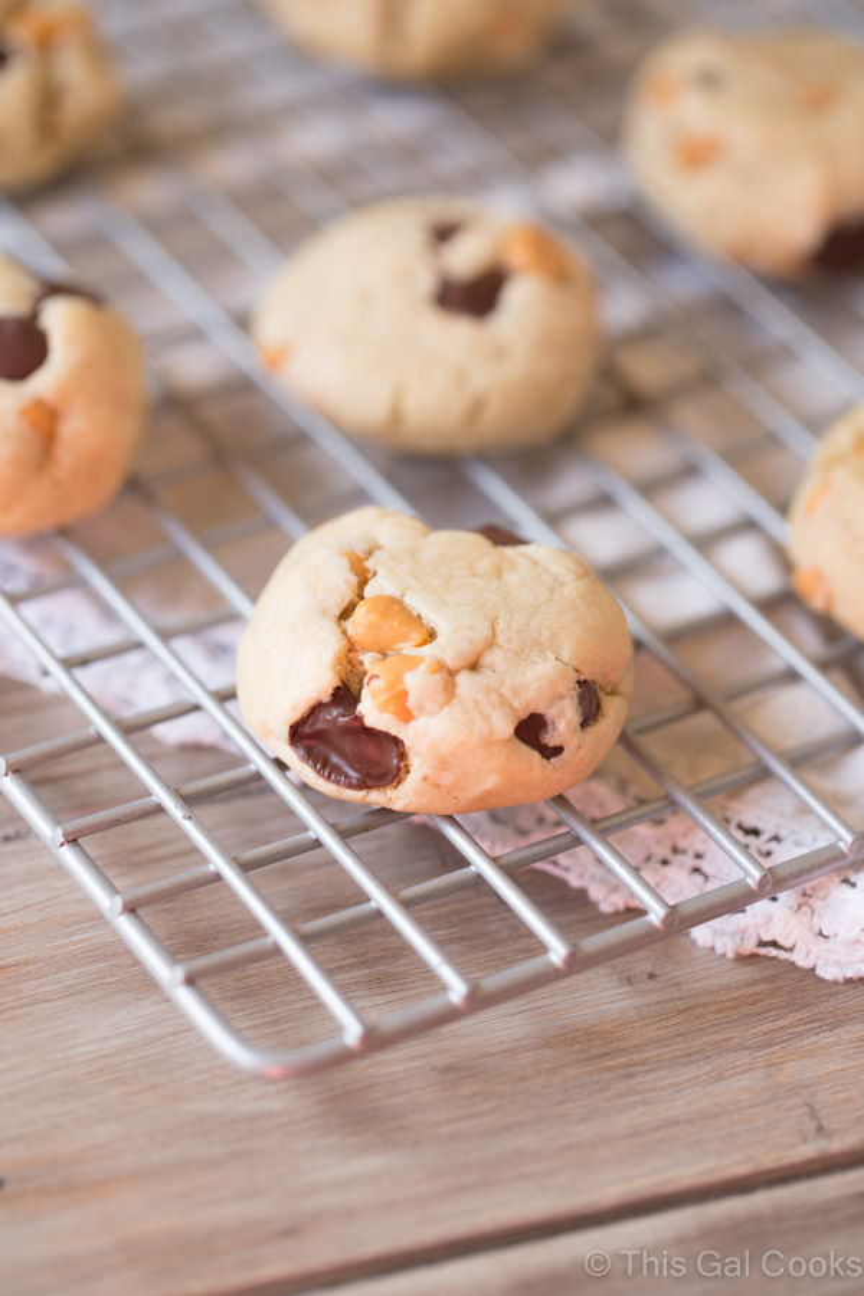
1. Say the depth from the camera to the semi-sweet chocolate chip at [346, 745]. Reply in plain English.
Roughly 251 mm.
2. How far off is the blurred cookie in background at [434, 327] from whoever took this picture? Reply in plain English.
Close to 310 mm.
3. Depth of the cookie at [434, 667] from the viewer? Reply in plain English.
Roughly 251 mm from the viewpoint.
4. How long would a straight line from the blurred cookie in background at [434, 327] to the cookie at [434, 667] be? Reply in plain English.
Just about 77 mm.
